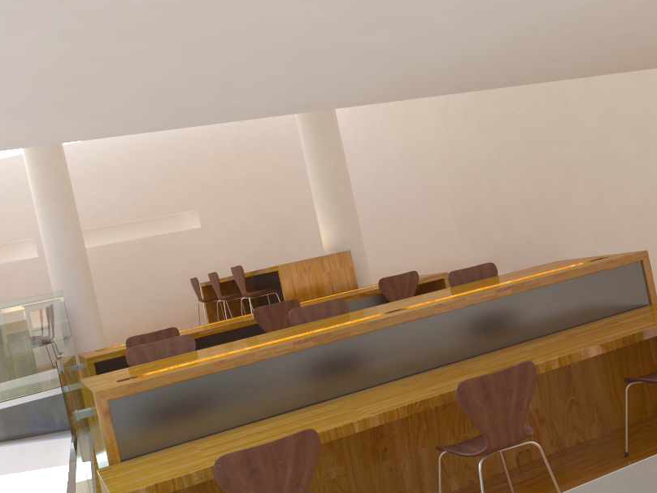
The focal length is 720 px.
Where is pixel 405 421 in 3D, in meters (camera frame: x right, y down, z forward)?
(0.37, 0.85, 3.49)

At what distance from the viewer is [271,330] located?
18.1 feet

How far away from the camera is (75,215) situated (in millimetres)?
7787

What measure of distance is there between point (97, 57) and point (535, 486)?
124 inches

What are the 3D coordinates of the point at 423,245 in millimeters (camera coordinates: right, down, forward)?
(1200, -13, 9180)

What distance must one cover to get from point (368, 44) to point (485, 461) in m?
3.03

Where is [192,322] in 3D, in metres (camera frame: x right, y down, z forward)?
(-1.90, 1.06, 9.99)

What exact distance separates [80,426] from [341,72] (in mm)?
2710

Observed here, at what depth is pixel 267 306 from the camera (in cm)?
550

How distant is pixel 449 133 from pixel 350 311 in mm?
2600

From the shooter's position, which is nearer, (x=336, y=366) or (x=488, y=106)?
(x=336, y=366)

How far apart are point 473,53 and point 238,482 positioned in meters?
1.69

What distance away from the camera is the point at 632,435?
3844 mm

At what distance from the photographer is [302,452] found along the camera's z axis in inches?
97.6

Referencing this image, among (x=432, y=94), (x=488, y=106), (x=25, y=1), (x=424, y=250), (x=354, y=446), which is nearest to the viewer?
(x=25, y=1)

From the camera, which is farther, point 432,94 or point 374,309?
point 374,309

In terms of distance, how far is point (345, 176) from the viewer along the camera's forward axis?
24.9ft

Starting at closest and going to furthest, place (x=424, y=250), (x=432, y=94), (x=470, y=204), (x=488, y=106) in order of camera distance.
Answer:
(x=432, y=94) < (x=488, y=106) < (x=470, y=204) < (x=424, y=250)

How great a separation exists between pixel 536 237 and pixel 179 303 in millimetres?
5022

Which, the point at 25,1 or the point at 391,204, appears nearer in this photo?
the point at 25,1

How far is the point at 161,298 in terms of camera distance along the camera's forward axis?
9857 millimetres

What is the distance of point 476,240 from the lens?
8.15 metres

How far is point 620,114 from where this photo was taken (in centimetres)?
604
